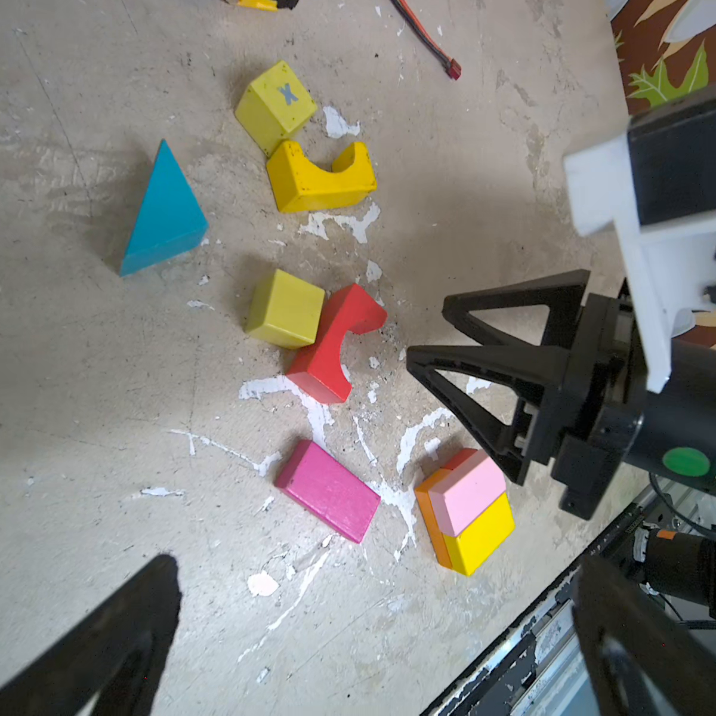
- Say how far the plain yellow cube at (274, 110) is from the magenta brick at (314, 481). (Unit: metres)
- 0.190 metres.
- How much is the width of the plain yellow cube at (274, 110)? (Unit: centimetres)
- 4.0 centimetres.
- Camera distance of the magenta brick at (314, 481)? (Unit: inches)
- 8.8 inches.
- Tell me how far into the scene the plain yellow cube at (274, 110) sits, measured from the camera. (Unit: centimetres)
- 21.7 centimetres.
